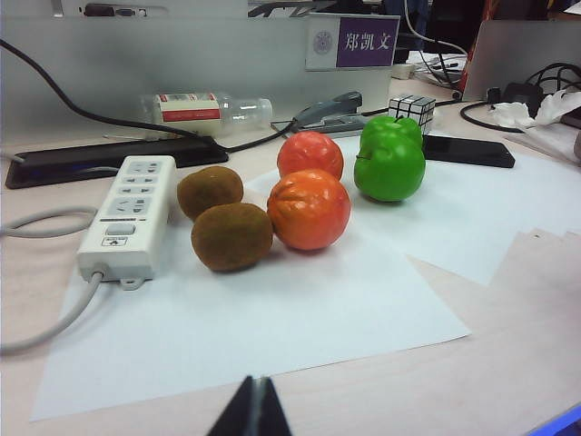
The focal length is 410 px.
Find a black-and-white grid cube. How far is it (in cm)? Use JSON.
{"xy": [416, 108], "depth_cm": 65.8}
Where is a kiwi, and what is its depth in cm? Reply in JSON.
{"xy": [211, 186], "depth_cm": 40.5}
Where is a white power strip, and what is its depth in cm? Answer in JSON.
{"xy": [120, 247], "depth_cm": 33.0}
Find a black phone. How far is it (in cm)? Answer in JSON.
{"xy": [458, 150], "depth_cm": 61.7}
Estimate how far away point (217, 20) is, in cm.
61.6
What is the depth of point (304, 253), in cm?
39.4
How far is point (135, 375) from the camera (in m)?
0.269
